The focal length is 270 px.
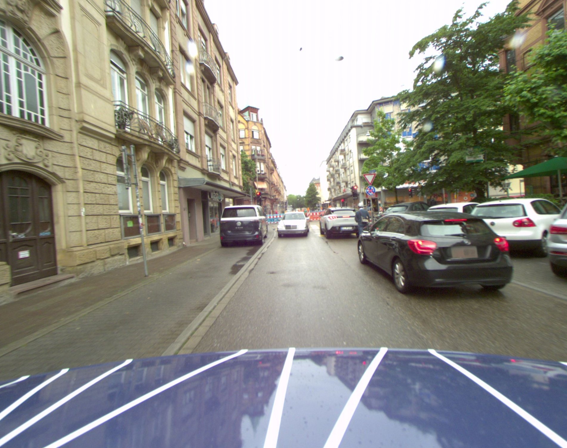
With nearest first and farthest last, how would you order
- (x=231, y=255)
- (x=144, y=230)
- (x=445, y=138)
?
(x=144, y=230), (x=231, y=255), (x=445, y=138)

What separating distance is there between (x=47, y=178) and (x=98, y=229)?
6.15 ft

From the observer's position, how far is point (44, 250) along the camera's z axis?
22.1 feet

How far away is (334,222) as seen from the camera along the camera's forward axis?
13.4 metres

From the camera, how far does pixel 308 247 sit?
12314mm

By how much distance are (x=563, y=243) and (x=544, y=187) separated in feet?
48.3

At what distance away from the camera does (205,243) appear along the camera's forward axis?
49.9 feet

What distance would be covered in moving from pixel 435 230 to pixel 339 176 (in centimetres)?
6024

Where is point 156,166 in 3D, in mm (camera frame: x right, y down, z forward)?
(-5152, -2359, 11193)

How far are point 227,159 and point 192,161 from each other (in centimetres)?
858

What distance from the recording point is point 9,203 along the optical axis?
5952 mm

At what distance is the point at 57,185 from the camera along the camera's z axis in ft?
22.4

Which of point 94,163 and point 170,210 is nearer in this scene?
point 94,163

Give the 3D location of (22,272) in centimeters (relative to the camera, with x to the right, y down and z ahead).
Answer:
(-566, 103, 617)

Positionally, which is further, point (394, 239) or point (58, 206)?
point (58, 206)

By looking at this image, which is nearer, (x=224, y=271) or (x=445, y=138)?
(x=224, y=271)

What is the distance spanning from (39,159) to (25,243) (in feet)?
6.30

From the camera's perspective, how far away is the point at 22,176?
603 cm

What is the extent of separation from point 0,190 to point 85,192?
180cm

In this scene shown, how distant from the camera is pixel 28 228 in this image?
631cm

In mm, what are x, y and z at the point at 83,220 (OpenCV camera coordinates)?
(-5261, -107, 7365)

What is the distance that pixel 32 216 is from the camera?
637cm

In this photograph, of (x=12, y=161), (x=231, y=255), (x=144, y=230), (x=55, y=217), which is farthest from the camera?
(x=231, y=255)
